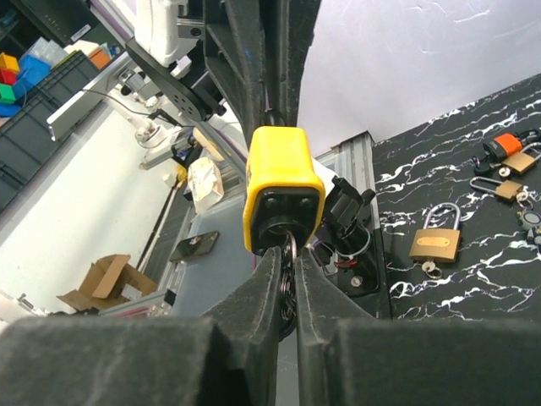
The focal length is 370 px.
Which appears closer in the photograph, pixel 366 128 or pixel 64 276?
pixel 366 128

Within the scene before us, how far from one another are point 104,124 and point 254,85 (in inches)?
118.00

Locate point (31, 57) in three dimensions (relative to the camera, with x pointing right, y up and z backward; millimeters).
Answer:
(-1621, 987, -2586)

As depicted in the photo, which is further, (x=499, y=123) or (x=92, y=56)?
(x=92, y=56)

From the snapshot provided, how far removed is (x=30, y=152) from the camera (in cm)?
226.0

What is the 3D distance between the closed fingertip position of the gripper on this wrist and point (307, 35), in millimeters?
100

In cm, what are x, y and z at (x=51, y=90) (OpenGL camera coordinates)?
(-145.4, 74.5, -251.9)

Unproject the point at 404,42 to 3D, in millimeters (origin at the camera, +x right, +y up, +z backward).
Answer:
(258, 307, -687)

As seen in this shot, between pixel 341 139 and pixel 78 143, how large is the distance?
228.9 cm

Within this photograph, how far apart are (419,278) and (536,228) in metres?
0.164

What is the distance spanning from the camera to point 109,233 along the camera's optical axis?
2.542 metres

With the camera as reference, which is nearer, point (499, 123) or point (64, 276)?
point (499, 123)

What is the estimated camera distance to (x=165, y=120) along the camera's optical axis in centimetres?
139.7

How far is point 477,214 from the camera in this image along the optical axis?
535 millimetres

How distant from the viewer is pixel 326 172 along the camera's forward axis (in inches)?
21.44

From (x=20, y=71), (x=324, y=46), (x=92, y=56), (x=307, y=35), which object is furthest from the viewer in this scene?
(x=92, y=56)

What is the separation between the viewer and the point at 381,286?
55.2cm

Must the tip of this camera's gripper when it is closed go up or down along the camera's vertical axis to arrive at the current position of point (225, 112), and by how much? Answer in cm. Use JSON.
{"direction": "up", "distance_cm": 13.6}

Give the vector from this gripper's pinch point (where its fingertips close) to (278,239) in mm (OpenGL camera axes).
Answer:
(2, 4, -1)

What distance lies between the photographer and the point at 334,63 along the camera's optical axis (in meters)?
0.740

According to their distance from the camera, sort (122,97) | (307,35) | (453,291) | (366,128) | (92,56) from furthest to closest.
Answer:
1. (92,56)
2. (122,97)
3. (366,128)
4. (453,291)
5. (307,35)

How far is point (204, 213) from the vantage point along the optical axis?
3.440 ft

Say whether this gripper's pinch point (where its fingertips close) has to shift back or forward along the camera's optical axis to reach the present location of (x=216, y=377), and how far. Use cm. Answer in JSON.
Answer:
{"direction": "back", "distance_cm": 11.1}

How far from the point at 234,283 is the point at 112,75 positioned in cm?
59.1

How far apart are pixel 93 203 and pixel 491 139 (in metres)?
2.465

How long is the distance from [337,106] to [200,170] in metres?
0.447

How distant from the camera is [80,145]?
2595 millimetres
